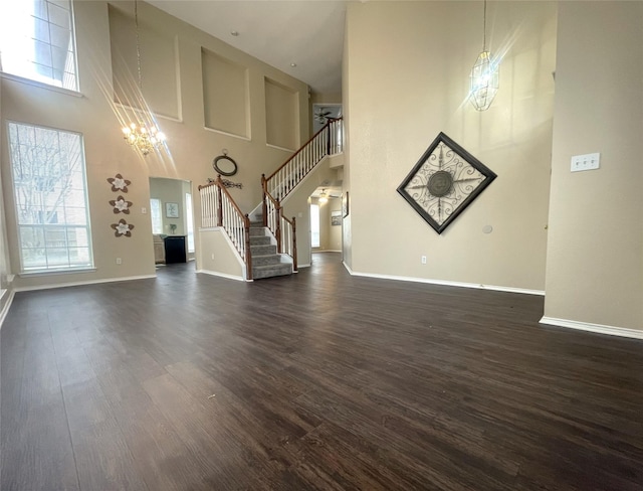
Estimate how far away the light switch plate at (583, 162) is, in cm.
215.0
